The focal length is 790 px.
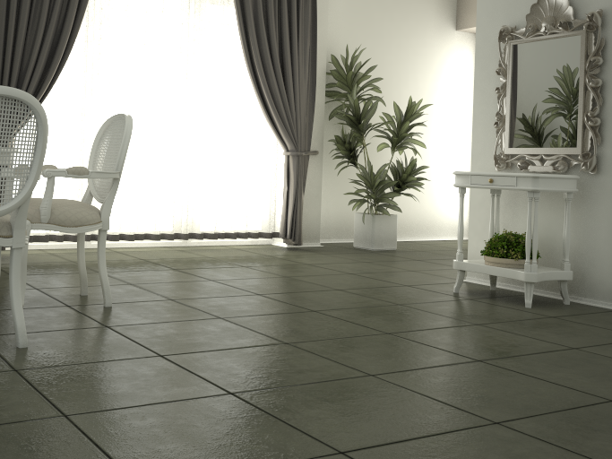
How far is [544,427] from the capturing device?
259 cm

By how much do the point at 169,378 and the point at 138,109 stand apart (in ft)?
14.2

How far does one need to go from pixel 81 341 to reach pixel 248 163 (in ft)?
14.0

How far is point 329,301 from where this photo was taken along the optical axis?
4.77m

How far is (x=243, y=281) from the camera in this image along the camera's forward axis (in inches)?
213

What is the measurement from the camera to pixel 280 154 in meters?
7.78

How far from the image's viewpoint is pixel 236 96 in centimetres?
743

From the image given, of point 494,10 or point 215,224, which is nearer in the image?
point 494,10

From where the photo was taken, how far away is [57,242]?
6.86 meters

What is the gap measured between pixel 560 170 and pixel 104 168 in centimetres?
292

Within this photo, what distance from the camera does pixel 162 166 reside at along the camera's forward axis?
6970 mm

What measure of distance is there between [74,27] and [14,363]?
4.02 meters

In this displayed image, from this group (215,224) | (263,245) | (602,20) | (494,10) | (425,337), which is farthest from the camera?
(263,245)

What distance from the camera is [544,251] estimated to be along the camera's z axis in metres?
5.41

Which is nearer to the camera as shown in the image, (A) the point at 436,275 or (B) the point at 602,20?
(B) the point at 602,20

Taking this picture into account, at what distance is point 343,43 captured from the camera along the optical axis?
8.50 m

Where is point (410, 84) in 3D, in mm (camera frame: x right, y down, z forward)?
(1201, -1665, 9099)

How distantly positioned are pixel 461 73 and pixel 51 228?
6682mm

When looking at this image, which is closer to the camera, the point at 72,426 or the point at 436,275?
the point at 72,426

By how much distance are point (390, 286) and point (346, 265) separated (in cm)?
111

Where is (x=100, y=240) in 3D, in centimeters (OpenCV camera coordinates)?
(-111, 6, 421)

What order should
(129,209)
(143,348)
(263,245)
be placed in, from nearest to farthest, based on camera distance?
1. (143,348)
2. (129,209)
3. (263,245)

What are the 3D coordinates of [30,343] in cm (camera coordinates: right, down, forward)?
(-116, 48, 332)
